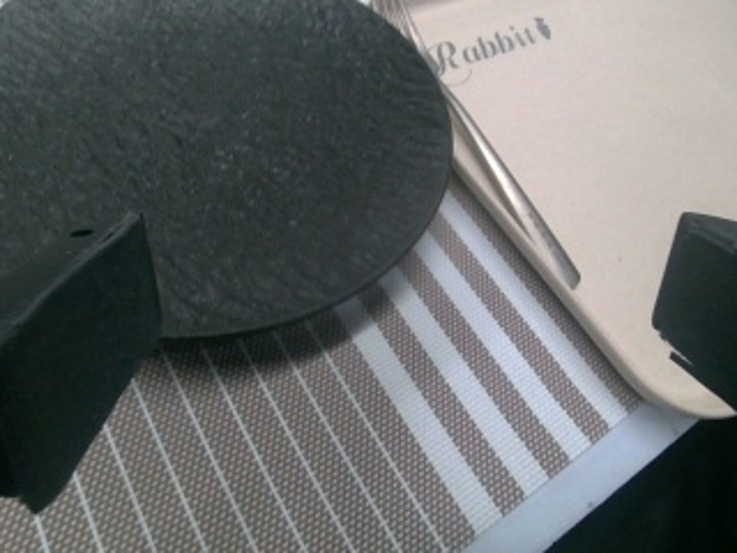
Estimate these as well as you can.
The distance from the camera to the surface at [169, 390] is 0.173 m.
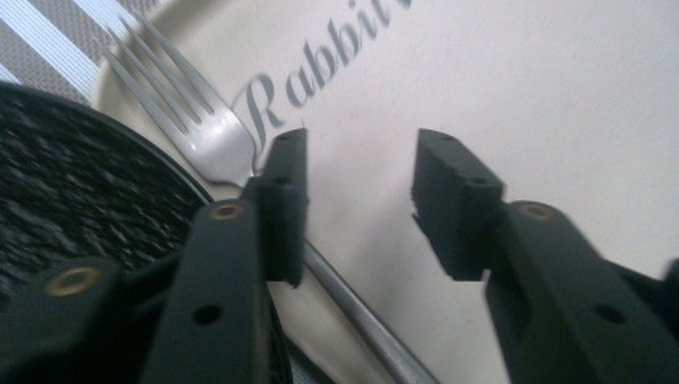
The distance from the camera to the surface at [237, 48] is 0.131 m.
